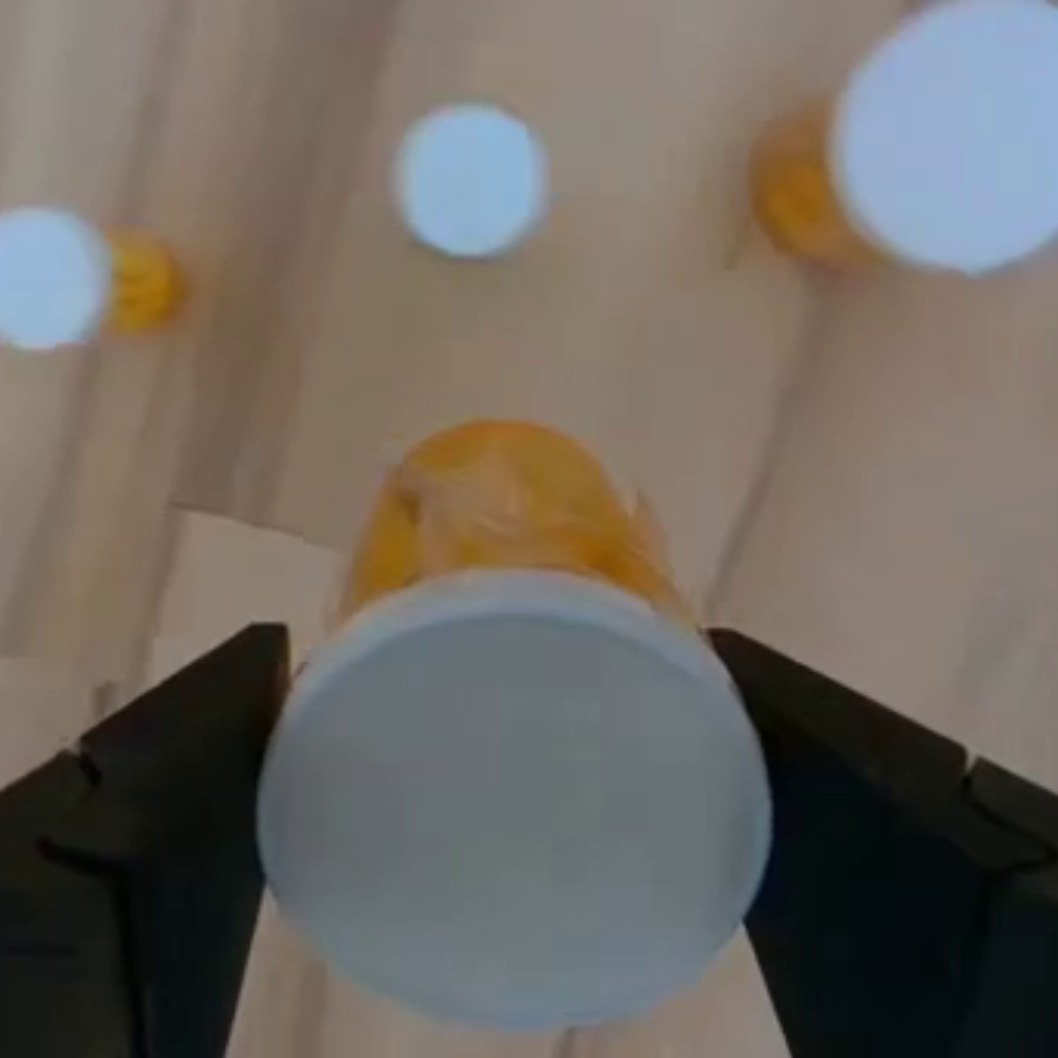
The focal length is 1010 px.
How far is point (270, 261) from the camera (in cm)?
24.1
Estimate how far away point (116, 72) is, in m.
0.233
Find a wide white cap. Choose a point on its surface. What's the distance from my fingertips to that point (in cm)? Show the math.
Where the fingertips would meet: pixel (502, 686), depth: about 11.0 cm
Wide white cap: pixel (41, 255), depth: about 18.1 cm
Forward = object depth - fingertip depth = 18.1 - 11.0 = 7.1 cm
Right of the fingertips: about -7.7 cm
Down from the fingertips: about -6.5 cm
Total distance = sqrt(forward^2 + right^2 + down^2) = sqrt(7.1^2 + (-7.7)^2 + (-6.5)^2) = 12.3 cm
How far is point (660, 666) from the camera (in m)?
0.079
